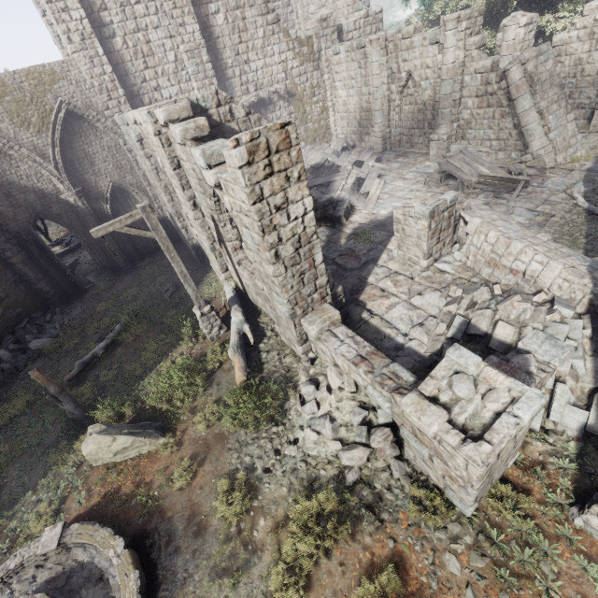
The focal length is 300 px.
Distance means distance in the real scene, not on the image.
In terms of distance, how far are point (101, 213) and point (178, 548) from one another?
17311mm

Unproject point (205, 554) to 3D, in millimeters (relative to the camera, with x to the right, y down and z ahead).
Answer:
(-1705, 4641, 5430)

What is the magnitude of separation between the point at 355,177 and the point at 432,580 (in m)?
15.6

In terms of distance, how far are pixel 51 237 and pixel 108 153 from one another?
825 inches

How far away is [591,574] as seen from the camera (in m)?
4.11

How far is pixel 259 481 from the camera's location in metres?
6.16

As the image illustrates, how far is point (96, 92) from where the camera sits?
48.5ft

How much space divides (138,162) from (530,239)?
18.7 metres

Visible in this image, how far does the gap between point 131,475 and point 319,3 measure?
33561 mm

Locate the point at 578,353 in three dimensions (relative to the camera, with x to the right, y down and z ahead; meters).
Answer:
(5.40, 1.05, 5.77)

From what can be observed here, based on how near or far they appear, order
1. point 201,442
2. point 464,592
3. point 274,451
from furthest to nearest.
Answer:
point 201,442
point 274,451
point 464,592

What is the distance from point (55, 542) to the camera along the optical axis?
5.74m

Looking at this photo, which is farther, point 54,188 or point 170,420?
point 54,188

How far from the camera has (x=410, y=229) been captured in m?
9.39

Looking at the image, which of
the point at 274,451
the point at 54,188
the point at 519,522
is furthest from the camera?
the point at 54,188

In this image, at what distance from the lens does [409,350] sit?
7551mm

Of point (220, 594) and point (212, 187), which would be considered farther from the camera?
point (212, 187)

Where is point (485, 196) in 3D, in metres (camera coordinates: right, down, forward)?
(7.75, -4.26, 12.44)

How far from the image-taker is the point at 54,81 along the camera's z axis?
13789mm

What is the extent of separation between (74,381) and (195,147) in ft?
30.7

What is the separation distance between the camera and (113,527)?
621 cm

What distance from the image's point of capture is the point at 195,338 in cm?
1058
